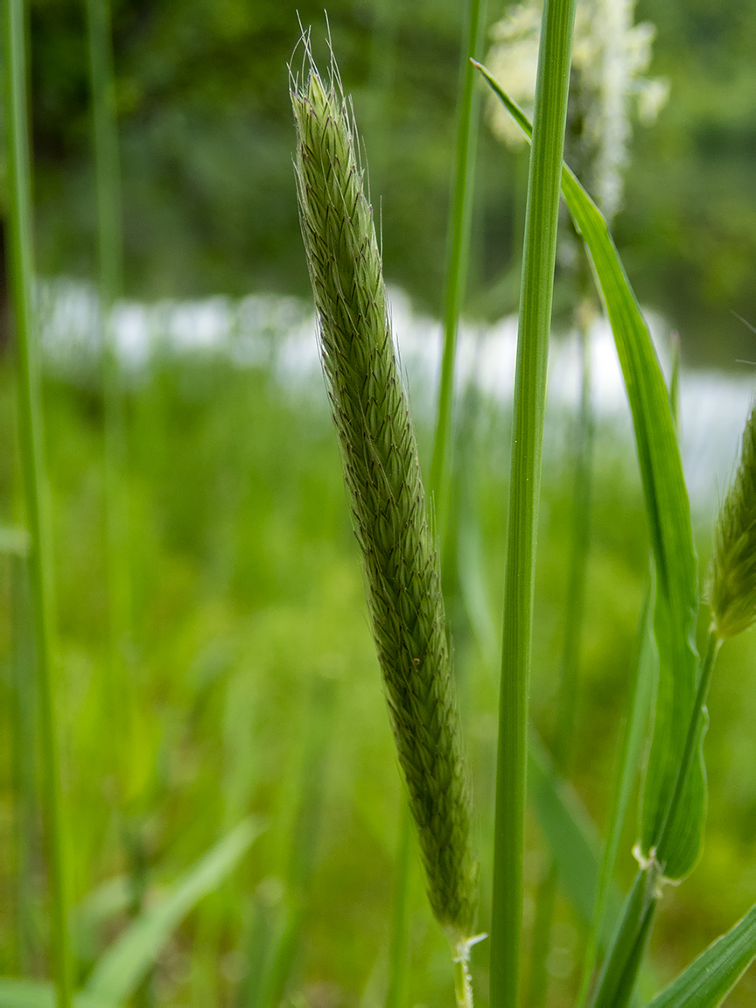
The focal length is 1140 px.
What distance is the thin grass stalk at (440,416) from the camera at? 11.9 centimetres.
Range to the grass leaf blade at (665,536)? 10.0 centimetres.
